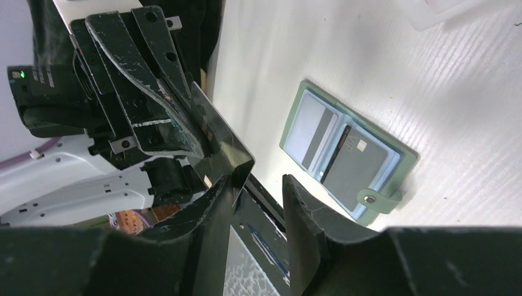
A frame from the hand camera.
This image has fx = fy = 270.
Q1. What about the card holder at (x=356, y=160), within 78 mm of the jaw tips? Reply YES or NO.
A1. NO

